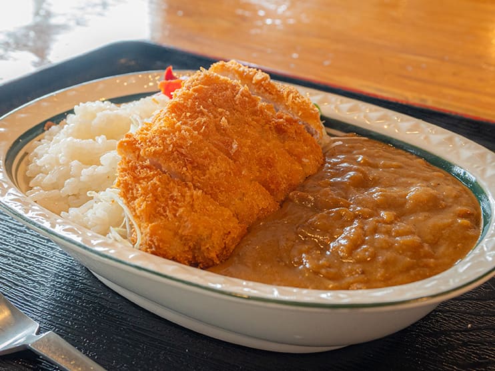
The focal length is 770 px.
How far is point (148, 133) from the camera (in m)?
0.420
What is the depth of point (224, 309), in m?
0.365
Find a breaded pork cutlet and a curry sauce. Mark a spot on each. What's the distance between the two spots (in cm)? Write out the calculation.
Breaded pork cutlet: at (214, 164), depth ≈ 41.7 cm
Curry sauce: at (361, 223), depth ≈ 41.3 cm
Difference across the image ≈ 8.5 cm
Depth difference = 41.7 - 41.3 = 0.4 cm
Distance = √(difference across the image² + depth difference²) = √(8.5² + 0.4²) = 8.5 cm
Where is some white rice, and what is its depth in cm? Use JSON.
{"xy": [85, 162], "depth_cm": 49.2}
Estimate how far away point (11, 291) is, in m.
0.423
